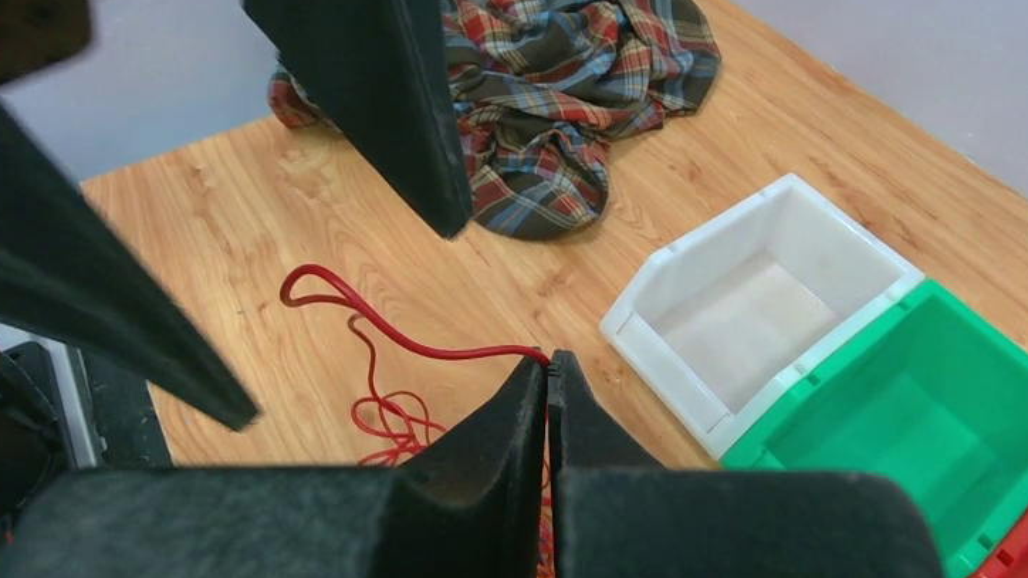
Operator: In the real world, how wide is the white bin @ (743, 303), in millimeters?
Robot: 118 mm
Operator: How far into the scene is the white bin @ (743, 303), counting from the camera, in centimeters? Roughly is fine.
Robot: 48 cm
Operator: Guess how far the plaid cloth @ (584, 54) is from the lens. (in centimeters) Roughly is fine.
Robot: 55 cm
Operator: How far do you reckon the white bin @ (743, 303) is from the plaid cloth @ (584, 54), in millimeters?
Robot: 267 mm
